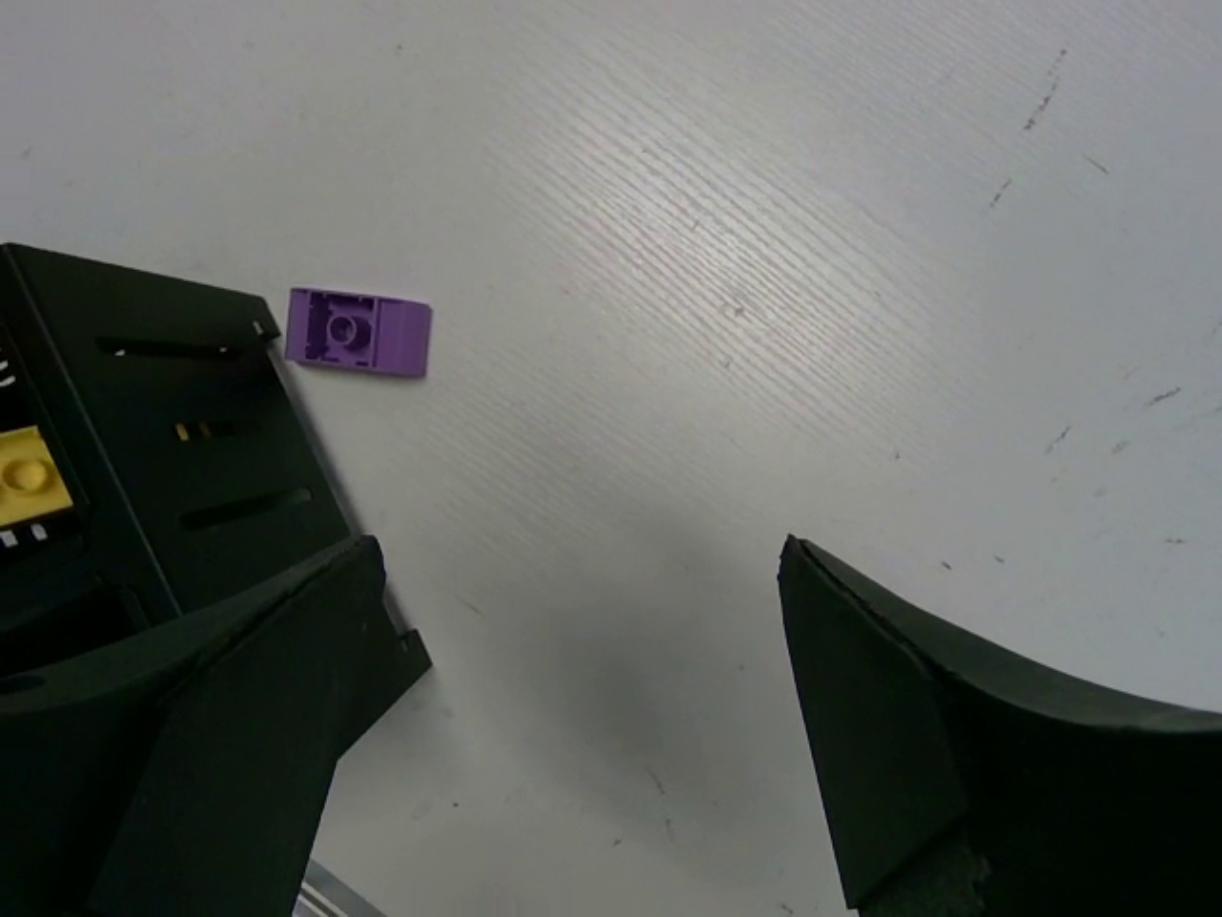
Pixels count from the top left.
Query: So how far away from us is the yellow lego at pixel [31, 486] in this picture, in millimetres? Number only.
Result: 262
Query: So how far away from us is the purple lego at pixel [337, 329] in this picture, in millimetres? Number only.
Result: 326
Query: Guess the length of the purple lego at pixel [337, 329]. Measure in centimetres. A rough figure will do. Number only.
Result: 6
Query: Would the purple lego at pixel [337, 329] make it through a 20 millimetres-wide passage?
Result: no
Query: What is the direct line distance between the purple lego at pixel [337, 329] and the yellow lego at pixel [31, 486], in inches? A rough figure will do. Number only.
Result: 5
